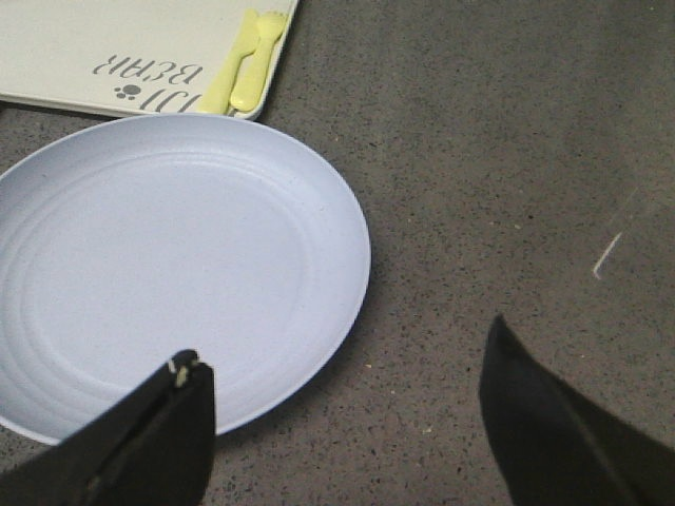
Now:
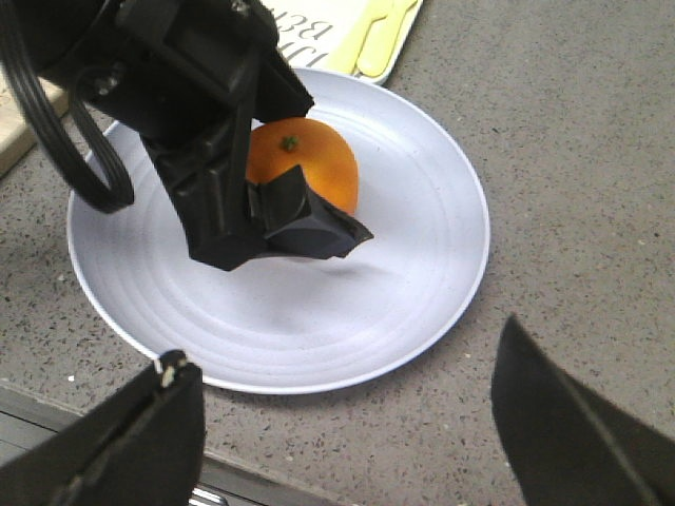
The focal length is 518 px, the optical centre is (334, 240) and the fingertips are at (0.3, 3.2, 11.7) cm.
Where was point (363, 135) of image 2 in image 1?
[243, 170]
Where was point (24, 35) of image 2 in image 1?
out of view
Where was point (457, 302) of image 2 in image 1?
[347, 317]
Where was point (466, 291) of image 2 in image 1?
[354, 305]
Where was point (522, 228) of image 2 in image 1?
[407, 232]
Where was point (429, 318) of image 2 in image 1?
[326, 337]
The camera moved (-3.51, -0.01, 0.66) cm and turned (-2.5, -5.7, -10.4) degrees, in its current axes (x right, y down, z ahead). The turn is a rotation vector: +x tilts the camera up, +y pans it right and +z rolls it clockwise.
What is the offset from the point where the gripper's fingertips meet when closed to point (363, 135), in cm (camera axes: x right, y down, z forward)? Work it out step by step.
Match in image 1: (243, 170)
Lens distortion: small
Corrected for the turn = (243, 170) rotated by (2.5, 5.7, 10.4) degrees = (311, 137)
Disparity in x = 311 − 363 = -52 px
Pixels from centre = 311 − 334 = -23 px
Depth = (focal length × move right − pixels from centre × move ahead) ÷ disparity = (518 × (-3.51) − (-23) × 0.66) ÷ (-52) = (-1818.18 − (-15.18)) ÷ (-52) = -1803 ÷ (-52) = 34.7 cm
Right of the camera = (x − centre x) × depth ÷ focal length = (363 − 334) × 34.7 ÷ 518 = 1.9 cm
Down from the camera = (y − centre y) × depth ÷ focal length = (135 − 240) × 34.7 ÷ 518 = -7.0 cm
From the fingertips = (right, down, depth) − fingertips = (1.9, -7.0, 34.7) − (0.3, 3.2, 11.7) = (1.6, -10.2, 23.0) cm
Between the fingers? no
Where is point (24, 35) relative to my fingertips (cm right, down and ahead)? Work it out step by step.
Match in image 1: out of view, so can't triangulate
Estimated depth ≈ 15.8 cm
Right of the camera ≈ -9.3 cm
Down from the camera ≈ -6.2 cm
From the fingertips = (right, down, depth) − fingertips = (-9.3, -6.2, 15.8) − (0.3, 3.2, 11.7) = (-9.6, -9.4, 4.1) cm
Between the fingers? no
